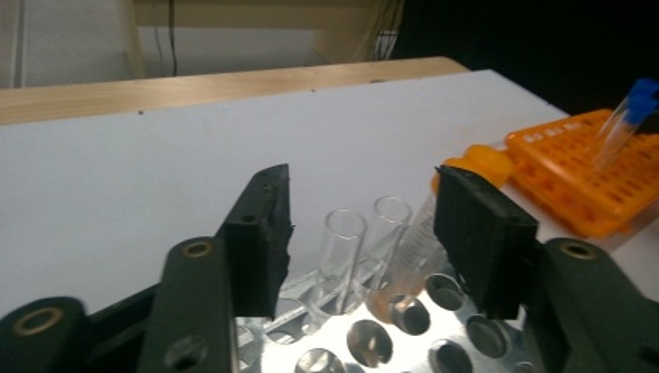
### Camera-to-surface at 384,106 range, in mm?
440 mm.

### What's the range from the camera to the surface at 538,319, in mm?
67 mm.

### The surface at 493,181 further away than the surface at 269,249?
Yes.

### Which sits further from the lens, the surface at 423,352 or the surface at 292,90?
The surface at 292,90.

### does the camera sit more than 300 mm from the surface at 504,128
Yes.

### If you stretched a string from the surface at 292,90 straight to the surface at 384,106, how long would it be, in mm?
126 mm.

### Determine the distance from the surface at 423,352 to the surface at 504,128. (in mm)
414 mm.

### Can you estimate how far the surface at 269,249 is from the surface at 538,319, in mm?
57 mm.

